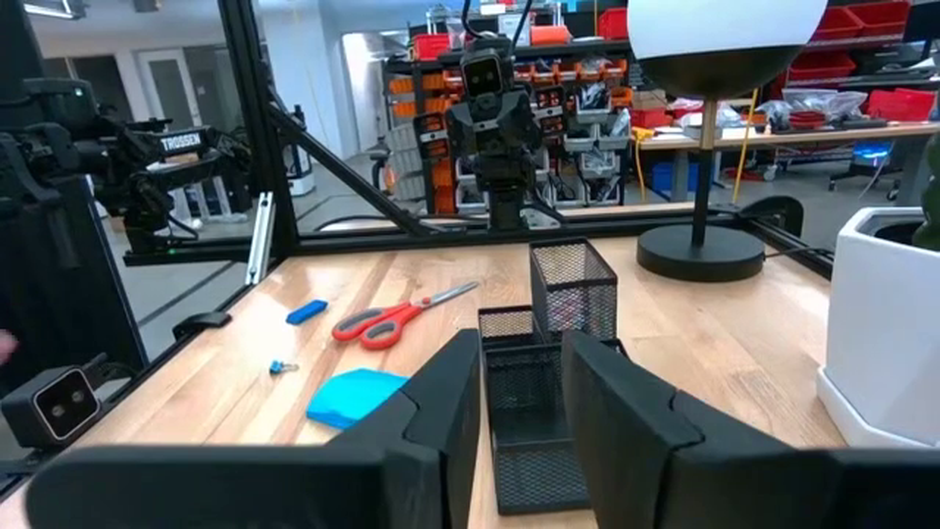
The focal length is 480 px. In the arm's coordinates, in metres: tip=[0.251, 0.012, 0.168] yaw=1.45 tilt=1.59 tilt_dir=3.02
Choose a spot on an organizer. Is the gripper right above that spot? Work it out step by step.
Organizer: at (536, 469)
Spot straight below the gripper: below the picture
Error right in the picture ≈ 0.017 m
Error up in the picture ≈ 0.148 m
Picture right, in the arm's axes = (cos(yaw), sin(yaw)) = (cos(1.45), sin(1.45)) = (0.121, 0.993)
Picture up, in the arm's axes = (-sin(yaw), cos(yaw)) = (-0.993, 0.121)
Move = error right · picture right + error up · picture up = 0.017 · (0.121, 0.993) + 0.148 · (-0.993, 0.121) = (-0.145, 0.035) m
Goal = tip + move = (0.251, 0.012) + (-0.145, 0.035) = (0.106, 0.047) m
Distance to move = √((-0.145)² + 0.035²) = 0.149 m
Lined up (within 0.02 m)? 0.149 ≥ 0.02, so no
